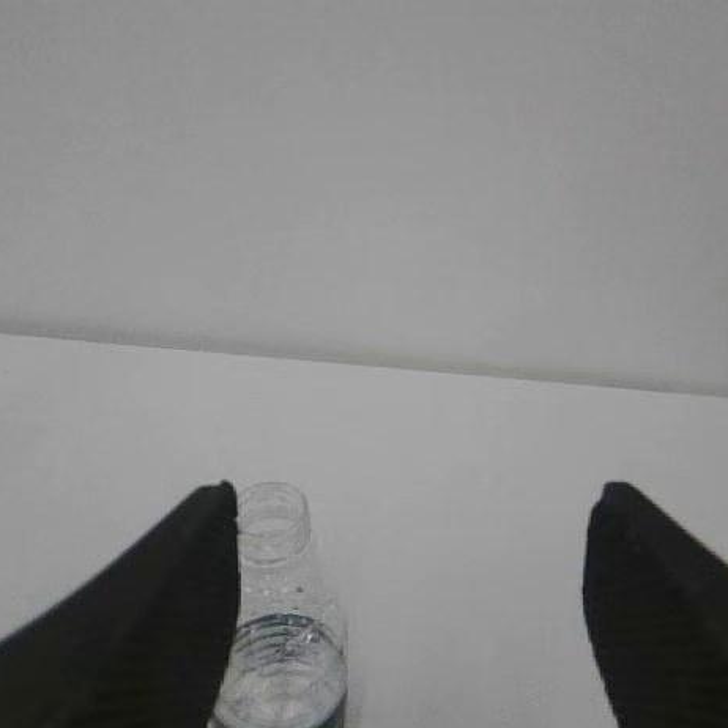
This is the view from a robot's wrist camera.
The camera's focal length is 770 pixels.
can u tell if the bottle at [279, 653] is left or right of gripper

left

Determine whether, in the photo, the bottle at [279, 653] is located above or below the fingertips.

below

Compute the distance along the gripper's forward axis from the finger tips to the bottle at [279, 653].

~5.0 inches

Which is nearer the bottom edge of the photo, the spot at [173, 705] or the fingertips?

the spot at [173, 705]

